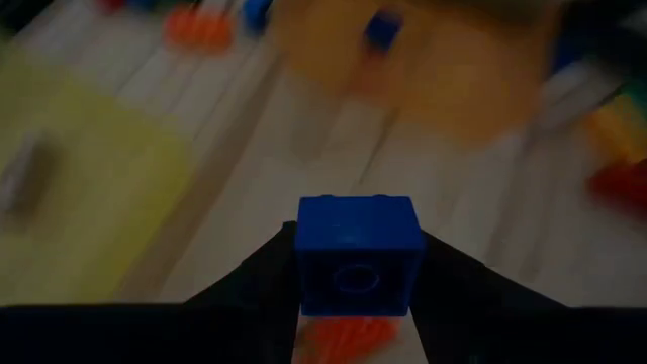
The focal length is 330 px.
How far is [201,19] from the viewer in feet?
1.113

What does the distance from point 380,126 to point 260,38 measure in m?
0.168

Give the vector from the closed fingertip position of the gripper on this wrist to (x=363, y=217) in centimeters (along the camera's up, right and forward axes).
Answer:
(1.0, 0.0, -2.1)

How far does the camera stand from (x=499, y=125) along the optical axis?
335 mm

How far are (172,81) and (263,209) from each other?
16.9 centimetres

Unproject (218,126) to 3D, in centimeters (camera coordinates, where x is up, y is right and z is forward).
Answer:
(5.7, -10.6, 32.3)

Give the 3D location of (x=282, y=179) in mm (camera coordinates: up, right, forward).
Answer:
(5, -41, 309)

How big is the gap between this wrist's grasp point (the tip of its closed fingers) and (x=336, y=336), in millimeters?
167

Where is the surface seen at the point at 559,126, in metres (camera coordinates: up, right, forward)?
(0.063, 0.253, 0.351)

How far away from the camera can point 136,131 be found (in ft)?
1.030

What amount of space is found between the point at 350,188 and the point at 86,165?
0.245 meters

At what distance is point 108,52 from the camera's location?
34.3cm

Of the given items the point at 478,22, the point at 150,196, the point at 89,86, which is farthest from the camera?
the point at 478,22

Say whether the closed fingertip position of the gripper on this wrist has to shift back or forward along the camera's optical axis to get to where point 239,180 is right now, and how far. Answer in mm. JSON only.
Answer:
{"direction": "forward", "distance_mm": 196}

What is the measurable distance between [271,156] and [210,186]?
0.063m

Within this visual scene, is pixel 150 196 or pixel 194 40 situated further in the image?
pixel 194 40

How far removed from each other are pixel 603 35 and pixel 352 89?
1.013 ft

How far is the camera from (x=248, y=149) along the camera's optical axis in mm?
317

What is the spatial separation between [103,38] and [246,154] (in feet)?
0.684

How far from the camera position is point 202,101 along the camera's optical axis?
1.087 ft

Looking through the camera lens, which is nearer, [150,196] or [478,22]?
[150,196]

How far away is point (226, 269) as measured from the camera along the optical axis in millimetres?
277

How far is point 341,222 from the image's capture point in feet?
0.285

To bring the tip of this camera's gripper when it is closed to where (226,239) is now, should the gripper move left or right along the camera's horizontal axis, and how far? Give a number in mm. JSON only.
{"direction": "left", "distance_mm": 97}

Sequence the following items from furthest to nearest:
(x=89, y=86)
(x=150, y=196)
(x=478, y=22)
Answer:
(x=478, y=22) > (x=89, y=86) > (x=150, y=196)

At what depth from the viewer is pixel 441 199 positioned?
31.4 centimetres
